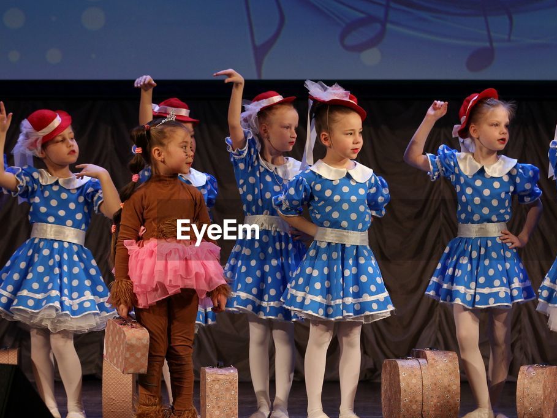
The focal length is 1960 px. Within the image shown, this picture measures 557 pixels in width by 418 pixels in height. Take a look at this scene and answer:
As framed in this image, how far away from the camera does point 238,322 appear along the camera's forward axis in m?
14.2

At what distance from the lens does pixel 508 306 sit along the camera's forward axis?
28.6 ft

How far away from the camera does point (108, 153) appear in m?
14.1

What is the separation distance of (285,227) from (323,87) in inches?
26.8

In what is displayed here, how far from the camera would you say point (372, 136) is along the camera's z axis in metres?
14.1

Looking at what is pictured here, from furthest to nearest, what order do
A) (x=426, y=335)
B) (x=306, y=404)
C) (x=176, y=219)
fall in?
1. (x=426, y=335)
2. (x=306, y=404)
3. (x=176, y=219)

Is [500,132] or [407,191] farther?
[407,191]

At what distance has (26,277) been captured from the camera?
8.82 m

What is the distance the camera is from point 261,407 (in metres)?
8.89

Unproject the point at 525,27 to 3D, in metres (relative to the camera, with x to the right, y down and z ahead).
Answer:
(1.49, -1.10, 11.87)

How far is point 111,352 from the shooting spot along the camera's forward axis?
7.15m

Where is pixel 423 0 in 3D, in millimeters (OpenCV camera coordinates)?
(886, -1269, 11961)

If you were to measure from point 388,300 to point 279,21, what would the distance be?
3.86 meters

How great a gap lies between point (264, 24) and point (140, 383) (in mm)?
5171

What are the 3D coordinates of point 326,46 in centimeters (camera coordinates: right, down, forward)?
(29, -100, 1205)

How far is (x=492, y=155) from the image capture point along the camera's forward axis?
8989 millimetres

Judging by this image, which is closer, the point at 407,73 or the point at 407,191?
the point at 407,73

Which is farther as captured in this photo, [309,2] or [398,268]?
[398,268]

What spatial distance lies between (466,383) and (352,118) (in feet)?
18.2

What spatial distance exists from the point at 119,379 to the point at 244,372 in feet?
17.9

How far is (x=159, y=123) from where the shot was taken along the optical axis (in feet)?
24.4

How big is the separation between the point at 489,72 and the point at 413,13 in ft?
1.94

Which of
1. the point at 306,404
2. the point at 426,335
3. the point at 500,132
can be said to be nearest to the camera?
the point at 500,132
